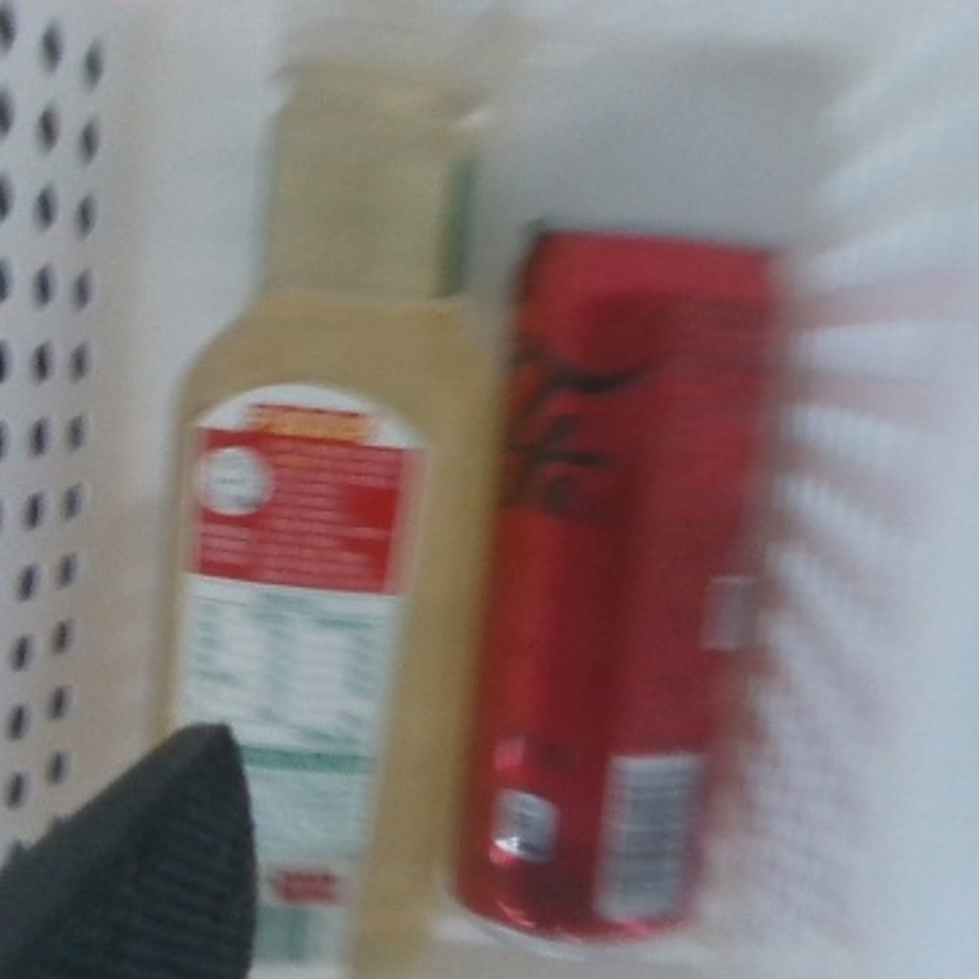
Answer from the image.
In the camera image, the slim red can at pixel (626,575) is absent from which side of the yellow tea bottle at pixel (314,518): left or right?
left
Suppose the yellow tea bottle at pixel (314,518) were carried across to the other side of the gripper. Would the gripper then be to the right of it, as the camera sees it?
no
